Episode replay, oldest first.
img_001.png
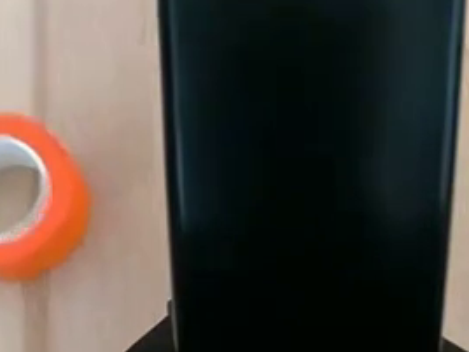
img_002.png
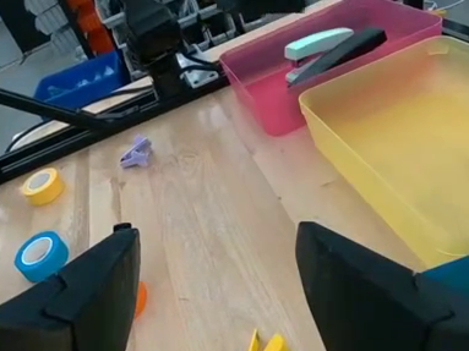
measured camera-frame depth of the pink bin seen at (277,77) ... 0.66 m.
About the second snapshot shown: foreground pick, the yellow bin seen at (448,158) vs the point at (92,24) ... The yellow bin seen at (448,158).
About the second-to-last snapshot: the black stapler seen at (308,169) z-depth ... 0.06 m.
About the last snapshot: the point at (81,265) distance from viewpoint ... 0.07 m.
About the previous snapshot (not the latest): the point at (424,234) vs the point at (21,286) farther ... The point at (21,286).
